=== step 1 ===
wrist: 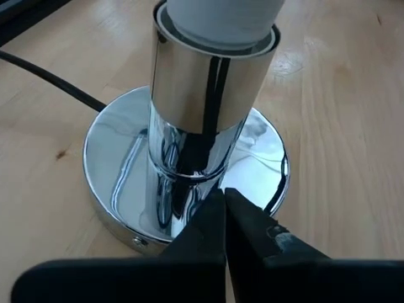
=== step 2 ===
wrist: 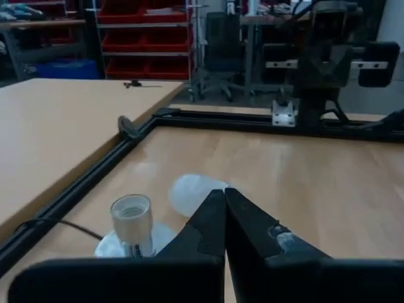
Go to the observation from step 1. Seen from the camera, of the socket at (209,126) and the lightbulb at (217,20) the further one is the socket.
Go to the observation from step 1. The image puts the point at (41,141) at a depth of 0.196 m.
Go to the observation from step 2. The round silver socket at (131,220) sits 0.270 m from the camera.
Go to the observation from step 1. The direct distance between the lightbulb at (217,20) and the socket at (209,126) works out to 0.033 m.
